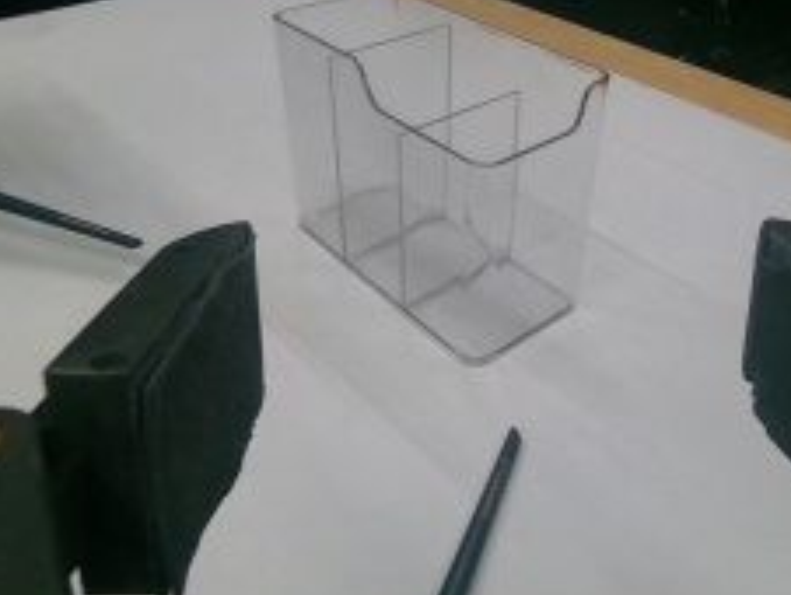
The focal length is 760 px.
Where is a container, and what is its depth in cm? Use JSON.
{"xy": [453, 211], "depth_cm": 25.3}
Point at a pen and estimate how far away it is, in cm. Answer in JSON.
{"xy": [481, 526], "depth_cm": 22.4}
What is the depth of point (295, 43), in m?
0.298
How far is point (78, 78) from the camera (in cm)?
49.8
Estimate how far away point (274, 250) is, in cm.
34.5
